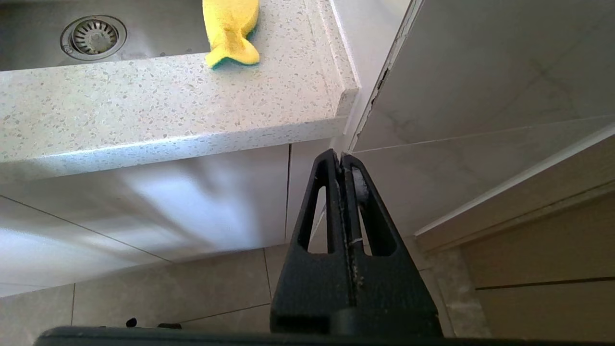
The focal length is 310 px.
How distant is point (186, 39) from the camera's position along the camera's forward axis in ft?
1.907

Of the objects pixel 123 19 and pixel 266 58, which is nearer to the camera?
pixel 266 58

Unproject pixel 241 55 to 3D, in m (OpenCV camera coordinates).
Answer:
(-0.067, -0.120, 0.307)

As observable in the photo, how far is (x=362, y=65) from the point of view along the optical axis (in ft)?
0.865

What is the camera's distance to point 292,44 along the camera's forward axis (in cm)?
33.6

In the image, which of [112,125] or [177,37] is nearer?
[112,125]

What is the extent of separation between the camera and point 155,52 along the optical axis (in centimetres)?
56.8

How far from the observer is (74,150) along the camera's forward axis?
0.888 feet

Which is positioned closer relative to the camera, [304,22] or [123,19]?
[304,22]

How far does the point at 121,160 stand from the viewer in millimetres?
296

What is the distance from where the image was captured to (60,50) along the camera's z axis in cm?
55.1

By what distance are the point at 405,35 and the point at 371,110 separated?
0.279 feet

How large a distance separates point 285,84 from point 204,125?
3.58 inches

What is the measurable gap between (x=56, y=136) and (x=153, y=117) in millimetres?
84

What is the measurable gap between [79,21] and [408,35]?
0.665 m

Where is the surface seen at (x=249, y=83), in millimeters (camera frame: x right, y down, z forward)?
(-61, -93, 314)

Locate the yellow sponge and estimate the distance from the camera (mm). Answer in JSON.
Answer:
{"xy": [230, 29], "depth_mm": 312}

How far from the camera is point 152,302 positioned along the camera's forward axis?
1082mm
